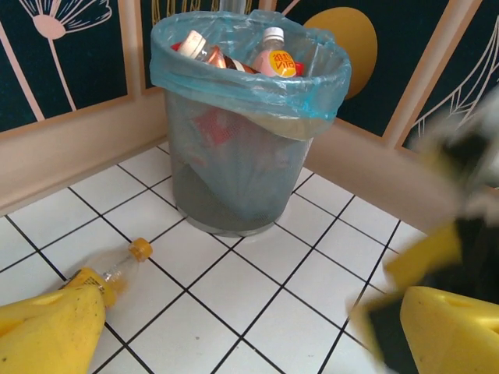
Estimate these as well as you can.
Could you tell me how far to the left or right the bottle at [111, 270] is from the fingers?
It comes to 17.1 cm to the left.
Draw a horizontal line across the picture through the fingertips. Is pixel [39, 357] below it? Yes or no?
Yes.
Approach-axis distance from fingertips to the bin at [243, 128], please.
Around 28.2 cm forward.
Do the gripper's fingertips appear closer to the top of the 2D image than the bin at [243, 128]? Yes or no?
No.
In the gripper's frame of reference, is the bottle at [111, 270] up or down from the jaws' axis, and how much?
It's 18.7 cm down in the gripper's frame.
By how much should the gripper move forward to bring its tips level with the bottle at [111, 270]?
22.5 cm more.
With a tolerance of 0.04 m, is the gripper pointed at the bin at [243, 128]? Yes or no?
Yes
